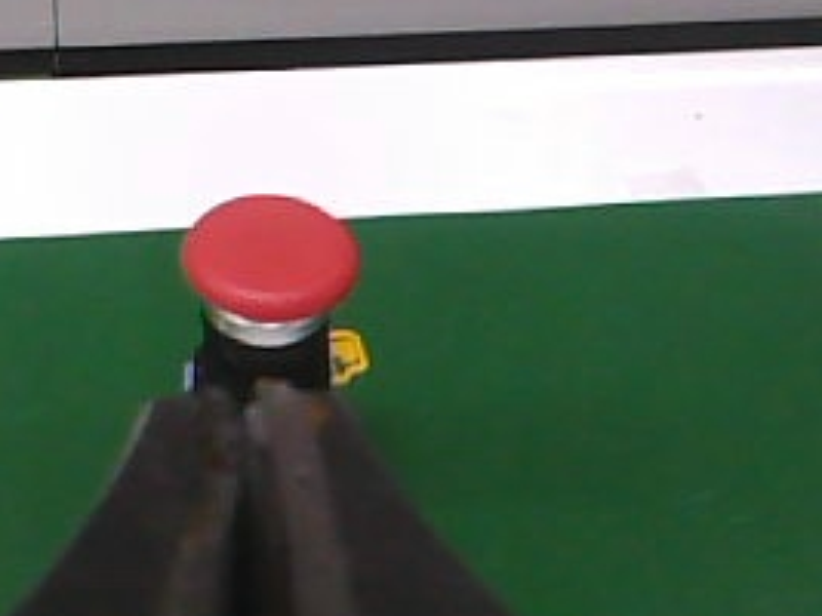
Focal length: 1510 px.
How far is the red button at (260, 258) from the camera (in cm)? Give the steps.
Physical size ≈ 3.5 cm
Opposite edges: (183, 258), (358, 258)
Size in pixels = 358 - 183 = 175 px
Distance from the camera = focal length · physical size / size in pixels = 1510 · 3.5 / 175 = 30.2 cm
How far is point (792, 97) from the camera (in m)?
0.608
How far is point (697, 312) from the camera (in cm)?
41.7
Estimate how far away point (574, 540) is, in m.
0.357
